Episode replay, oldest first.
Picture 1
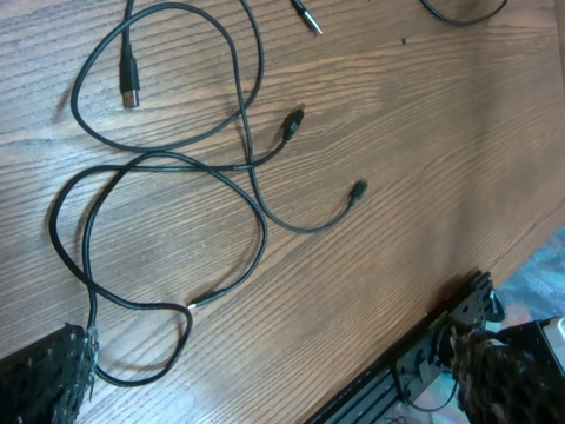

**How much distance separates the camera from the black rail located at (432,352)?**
19.6 inches.

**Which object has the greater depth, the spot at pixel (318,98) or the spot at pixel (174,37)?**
The spot at pixel (318,98).

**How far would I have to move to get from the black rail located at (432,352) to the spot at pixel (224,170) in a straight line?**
14.3 inches.

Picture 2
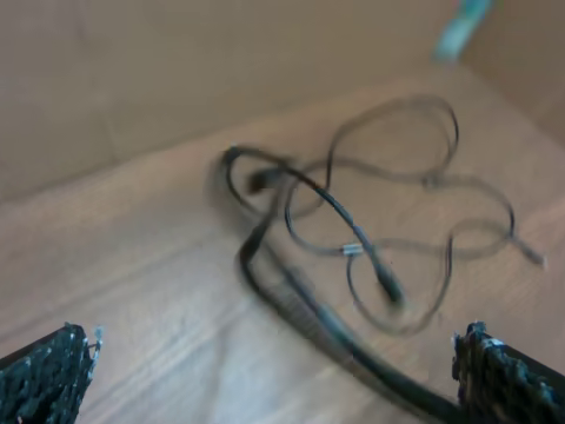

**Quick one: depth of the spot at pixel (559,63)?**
27.3 inches.

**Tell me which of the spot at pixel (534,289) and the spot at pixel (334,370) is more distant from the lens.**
The spot at pixel (534,289).

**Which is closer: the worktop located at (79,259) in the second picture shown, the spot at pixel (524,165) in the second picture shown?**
The worktop located at (79,259) in the second picture shown.

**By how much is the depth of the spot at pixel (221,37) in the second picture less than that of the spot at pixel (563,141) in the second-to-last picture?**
12.0 inches.

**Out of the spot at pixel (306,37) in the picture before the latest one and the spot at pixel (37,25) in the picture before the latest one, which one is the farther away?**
The spot at pixel (306,37) in the picture before the latest one.

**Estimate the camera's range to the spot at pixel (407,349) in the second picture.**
18.2 inches.

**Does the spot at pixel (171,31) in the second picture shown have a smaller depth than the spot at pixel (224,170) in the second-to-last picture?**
No.

